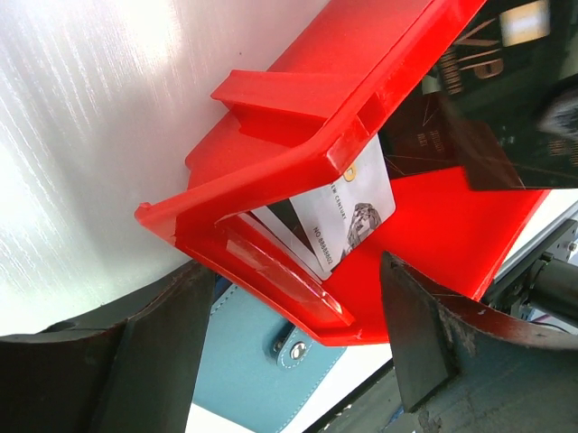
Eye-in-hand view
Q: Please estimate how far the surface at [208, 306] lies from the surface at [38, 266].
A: Around 6.0 centimetres
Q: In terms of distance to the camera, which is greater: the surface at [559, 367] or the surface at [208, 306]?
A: The surface at [208, 306]
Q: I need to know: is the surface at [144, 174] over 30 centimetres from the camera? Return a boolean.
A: False
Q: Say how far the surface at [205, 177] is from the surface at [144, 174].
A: Around 3.1 centimetres
